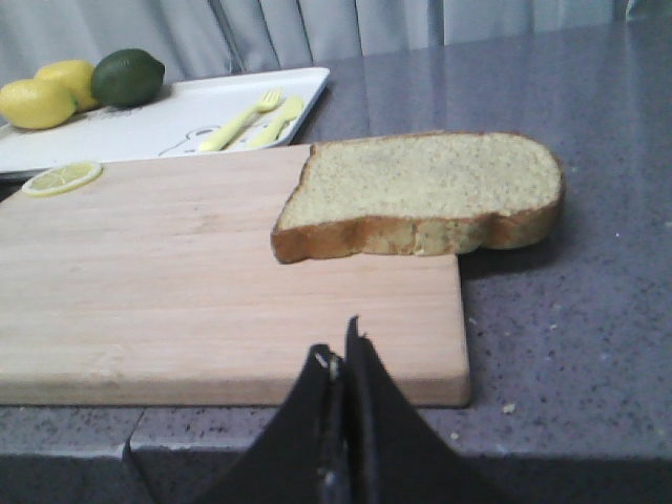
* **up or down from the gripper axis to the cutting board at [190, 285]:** down
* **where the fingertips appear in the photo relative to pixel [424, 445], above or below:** above
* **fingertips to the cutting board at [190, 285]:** 6.2 inches
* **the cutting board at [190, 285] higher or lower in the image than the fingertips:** higher
